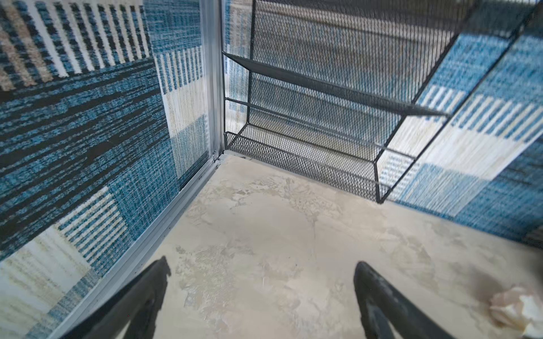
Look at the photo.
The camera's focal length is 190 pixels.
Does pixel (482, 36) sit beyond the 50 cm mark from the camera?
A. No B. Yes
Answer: A
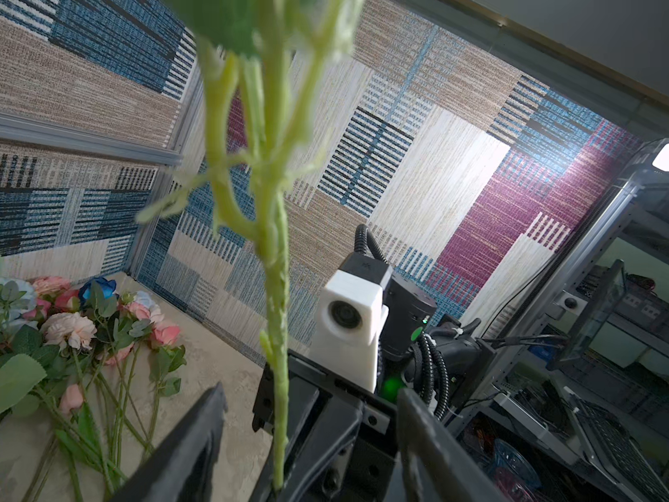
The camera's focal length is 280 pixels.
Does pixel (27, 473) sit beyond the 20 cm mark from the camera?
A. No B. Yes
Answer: B
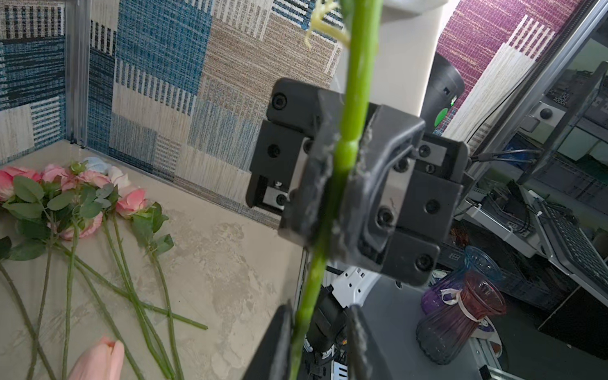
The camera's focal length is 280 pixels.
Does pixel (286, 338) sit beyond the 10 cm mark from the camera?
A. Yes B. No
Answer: B
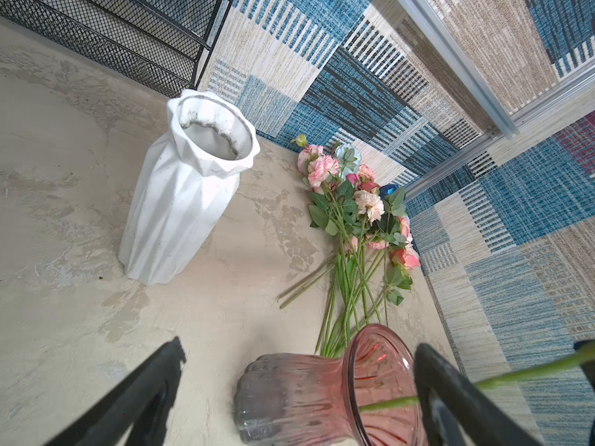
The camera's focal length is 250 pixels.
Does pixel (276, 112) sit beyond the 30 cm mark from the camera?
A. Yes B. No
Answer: A
